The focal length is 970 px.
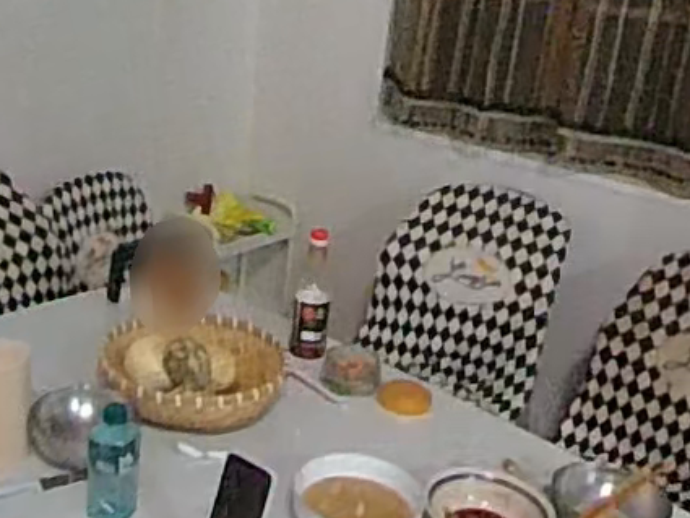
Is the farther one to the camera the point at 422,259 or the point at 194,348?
the point at 422,259

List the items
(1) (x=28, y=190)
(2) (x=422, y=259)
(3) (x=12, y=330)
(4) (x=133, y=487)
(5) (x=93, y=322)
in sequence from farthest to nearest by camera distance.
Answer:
1. (2) (x=422, y=259)
2. (1) (x=28, y=190)
3. (5) (x=93, y=322)
4. (3) (x=12, y=330)
5. (4) (x=133, y=487)

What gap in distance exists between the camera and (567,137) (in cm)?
225.7

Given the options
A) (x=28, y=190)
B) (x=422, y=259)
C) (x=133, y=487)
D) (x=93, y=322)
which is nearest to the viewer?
(x=133, y=487)

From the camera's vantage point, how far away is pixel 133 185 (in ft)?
7.985

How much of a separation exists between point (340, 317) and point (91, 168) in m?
0.760

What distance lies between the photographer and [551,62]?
7.376ft

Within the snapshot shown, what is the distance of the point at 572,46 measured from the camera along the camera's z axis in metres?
2.215

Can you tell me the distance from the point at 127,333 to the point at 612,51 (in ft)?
4.221

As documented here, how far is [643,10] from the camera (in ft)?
7.080

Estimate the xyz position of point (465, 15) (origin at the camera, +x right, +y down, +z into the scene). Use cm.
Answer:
(28.9, -58.8, 235.0)

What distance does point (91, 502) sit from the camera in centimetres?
122.0

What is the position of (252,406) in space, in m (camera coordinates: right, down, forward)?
(-0.137, 0.217, 1.433)

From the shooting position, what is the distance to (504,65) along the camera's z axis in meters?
2.317

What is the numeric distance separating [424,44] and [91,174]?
0.880m

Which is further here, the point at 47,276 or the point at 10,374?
the point at 47,276

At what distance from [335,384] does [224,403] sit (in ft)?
0.823

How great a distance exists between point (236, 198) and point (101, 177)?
422 mm

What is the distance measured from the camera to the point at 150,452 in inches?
52.13

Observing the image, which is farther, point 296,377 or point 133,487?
point 296,377

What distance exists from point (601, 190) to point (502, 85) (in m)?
0.346

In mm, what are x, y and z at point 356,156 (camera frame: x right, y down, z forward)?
(29, -274, 2598)

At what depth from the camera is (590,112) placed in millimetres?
2222
